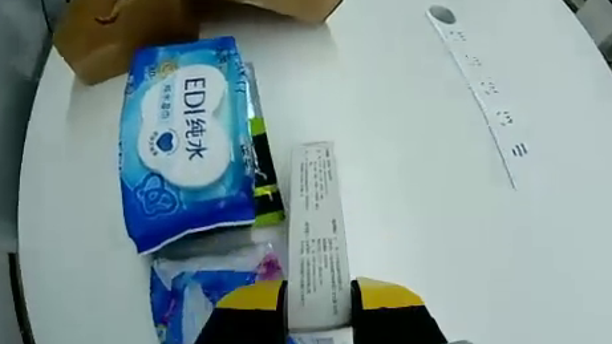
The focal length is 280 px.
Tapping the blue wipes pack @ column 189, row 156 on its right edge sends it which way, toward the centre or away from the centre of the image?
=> Away from the centre
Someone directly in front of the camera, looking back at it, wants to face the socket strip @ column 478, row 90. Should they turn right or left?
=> Left
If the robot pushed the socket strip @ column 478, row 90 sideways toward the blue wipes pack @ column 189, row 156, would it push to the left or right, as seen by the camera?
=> Left
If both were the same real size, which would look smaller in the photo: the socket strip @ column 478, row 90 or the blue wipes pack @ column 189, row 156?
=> The socket strip
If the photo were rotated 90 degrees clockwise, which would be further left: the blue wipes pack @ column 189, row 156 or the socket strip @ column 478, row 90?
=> The blue wipes pack
